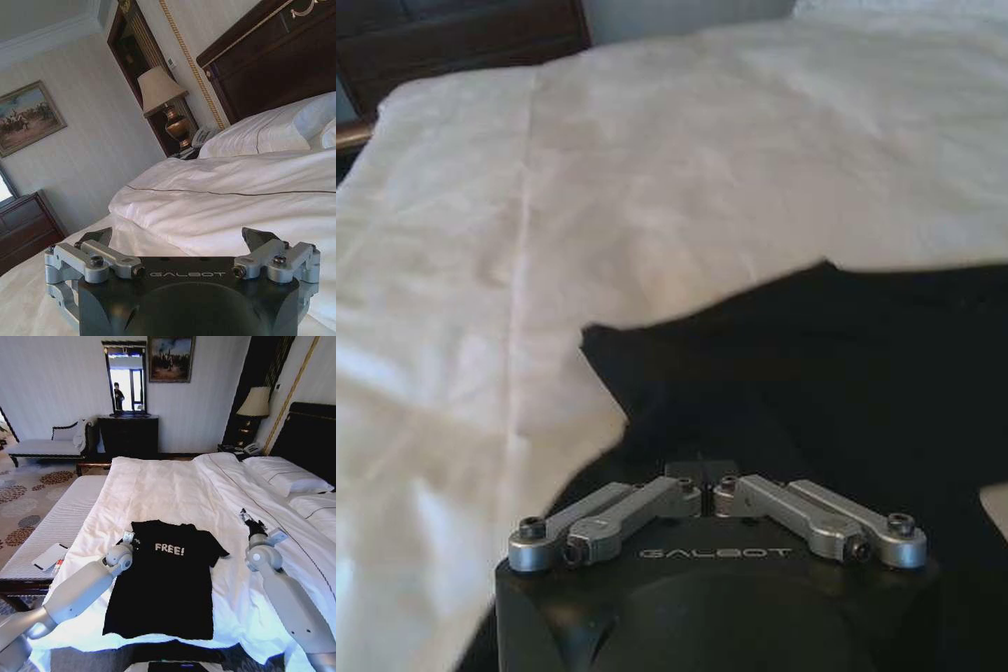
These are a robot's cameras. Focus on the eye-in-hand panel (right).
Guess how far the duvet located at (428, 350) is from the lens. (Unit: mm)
400mm.
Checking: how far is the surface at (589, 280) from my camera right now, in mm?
435mm.
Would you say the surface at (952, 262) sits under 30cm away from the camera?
No.
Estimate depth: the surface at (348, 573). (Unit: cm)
25.9cm.
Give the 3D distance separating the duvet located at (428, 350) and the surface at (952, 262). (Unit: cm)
38.9cm.
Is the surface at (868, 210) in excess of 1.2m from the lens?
No.
